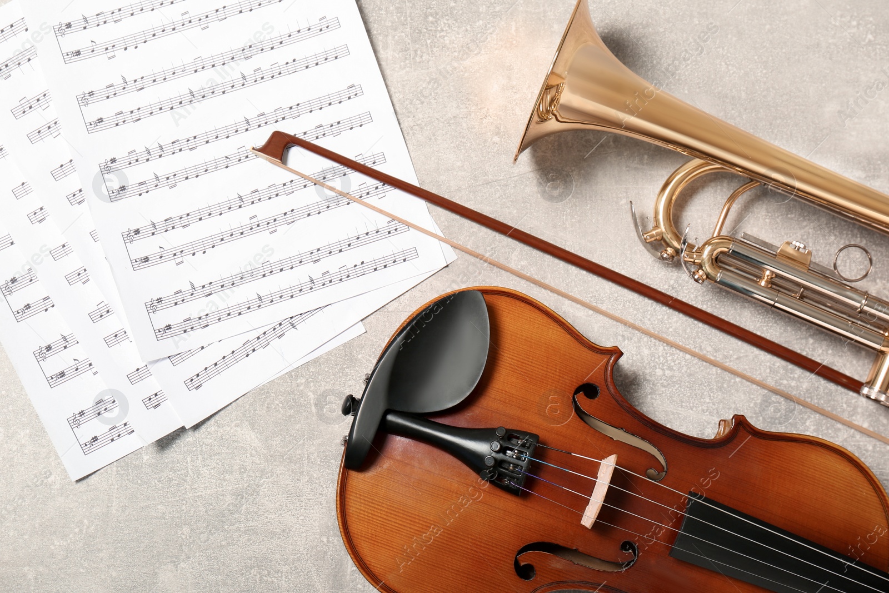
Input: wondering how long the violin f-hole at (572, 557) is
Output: 70 mm
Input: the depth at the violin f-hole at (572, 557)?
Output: 359 mm
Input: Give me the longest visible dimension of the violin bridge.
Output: 42 mm
